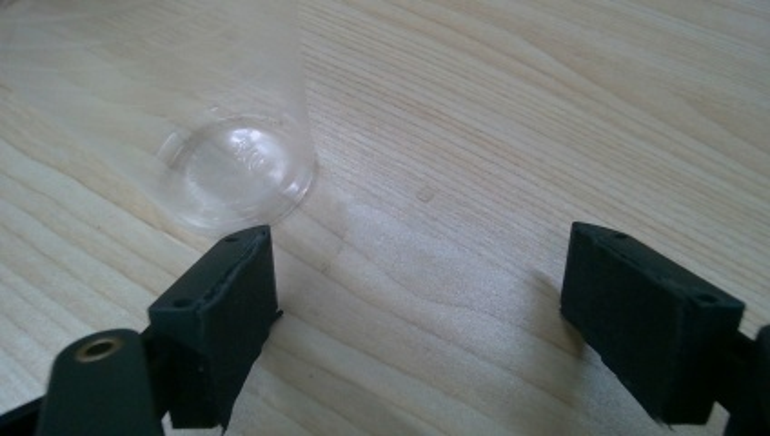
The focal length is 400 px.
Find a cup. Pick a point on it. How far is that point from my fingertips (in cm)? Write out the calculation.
Where the fingertips would meet: at (415, 240), depth ≈ 11.2 cm
Cup: at (164, 79), depth ≈ 14.6 cm
Ahead = object depth - fingertip depth = 14.6 - 11.2 = 3.4 cm
Right of the fingertips ≈ -9.1 cm
Down from the fingertips ≈ -5.8 cm
Distance = √(ahead² + right² + down²) = √(3.4² + (-9.1)² + (-5.8)²) = 11.3 cm
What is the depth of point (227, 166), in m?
0.124
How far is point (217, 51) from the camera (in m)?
0.153
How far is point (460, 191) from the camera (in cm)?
12.0
